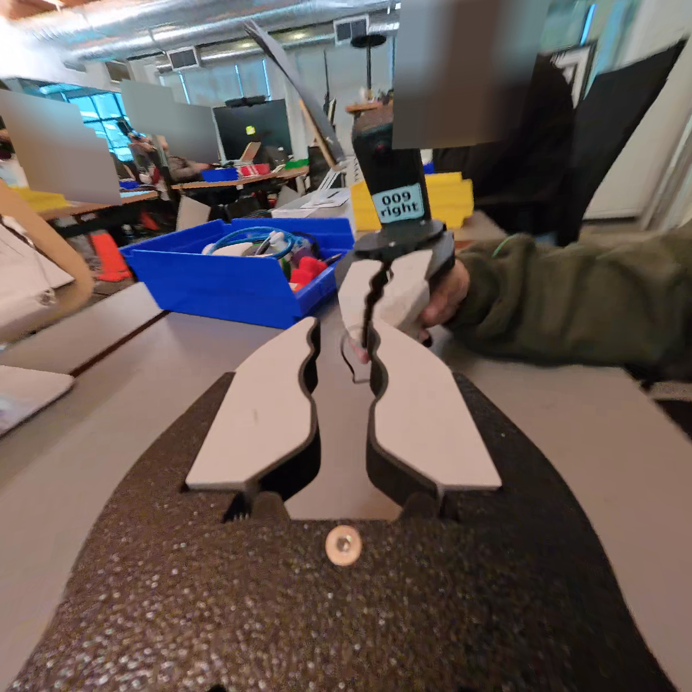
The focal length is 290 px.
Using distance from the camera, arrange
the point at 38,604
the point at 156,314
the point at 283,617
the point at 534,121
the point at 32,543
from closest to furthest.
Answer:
the point at 283,617, the point at 38,604, the point at 32,543, the point at 156,314, the point at 534,121

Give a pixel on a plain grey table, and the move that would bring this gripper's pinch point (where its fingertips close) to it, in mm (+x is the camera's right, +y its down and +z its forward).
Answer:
(112, 393), offset (-248, 61, 166)

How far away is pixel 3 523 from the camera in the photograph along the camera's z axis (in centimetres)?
20.0

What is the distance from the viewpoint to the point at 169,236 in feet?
1.594

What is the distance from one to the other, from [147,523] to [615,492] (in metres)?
0.256

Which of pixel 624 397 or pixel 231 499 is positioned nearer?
pixel 231 499

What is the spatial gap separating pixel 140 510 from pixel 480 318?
0.978 ft

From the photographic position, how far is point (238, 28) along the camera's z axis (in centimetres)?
467.7

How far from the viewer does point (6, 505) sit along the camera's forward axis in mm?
211

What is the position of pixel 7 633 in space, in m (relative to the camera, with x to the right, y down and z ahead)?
(-0.176, 0.150, 0.151)

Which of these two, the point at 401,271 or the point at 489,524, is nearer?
the point at 489,524

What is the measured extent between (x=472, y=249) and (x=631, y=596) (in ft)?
0.898

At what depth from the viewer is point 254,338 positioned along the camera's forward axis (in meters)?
0.383

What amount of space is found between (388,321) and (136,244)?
0.456 m

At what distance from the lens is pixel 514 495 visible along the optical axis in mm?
60

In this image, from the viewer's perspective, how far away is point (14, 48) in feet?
14.658

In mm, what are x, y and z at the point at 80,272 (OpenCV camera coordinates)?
(-289, -80, 317)

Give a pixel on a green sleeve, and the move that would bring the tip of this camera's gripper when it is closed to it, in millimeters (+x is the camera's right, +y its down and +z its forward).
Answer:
(561,292), offset (199, -39, 124)

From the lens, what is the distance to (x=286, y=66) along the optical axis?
0.983 meters
